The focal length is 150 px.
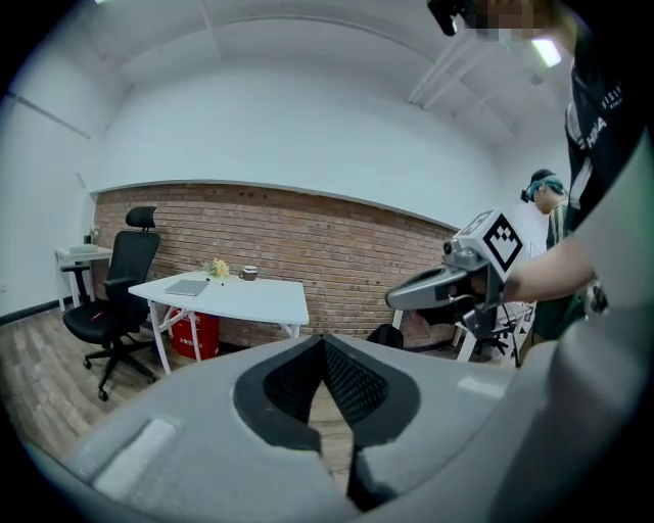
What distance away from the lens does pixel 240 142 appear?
0.948 m

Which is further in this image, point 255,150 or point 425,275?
point 255,150

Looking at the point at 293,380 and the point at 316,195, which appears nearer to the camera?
the point at 293,380

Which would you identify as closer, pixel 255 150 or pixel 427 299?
pixel 427 299

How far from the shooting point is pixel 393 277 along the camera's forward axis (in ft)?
4.372

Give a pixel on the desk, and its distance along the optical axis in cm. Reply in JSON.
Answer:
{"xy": [257, 297], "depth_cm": 65.9}

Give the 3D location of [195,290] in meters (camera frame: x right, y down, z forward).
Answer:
(-0.567, 0.142, 0.569)

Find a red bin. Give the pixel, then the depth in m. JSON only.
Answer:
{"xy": [189, 332], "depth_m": 0.893}

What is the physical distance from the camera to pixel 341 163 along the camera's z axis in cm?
107.6

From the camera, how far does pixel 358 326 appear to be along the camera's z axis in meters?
1.307

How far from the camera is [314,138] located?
3.384ft

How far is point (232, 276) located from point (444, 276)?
3.673 feet

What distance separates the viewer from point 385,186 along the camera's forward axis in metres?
1.139

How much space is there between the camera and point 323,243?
122.1 cm

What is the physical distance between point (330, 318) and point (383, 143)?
1593 mm

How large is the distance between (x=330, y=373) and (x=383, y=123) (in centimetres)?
177.0

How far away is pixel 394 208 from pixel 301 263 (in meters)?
0.889

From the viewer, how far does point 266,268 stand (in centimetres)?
116.1

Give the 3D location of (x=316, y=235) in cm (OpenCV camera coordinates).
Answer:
(-5.2, -18.6, 121.0)
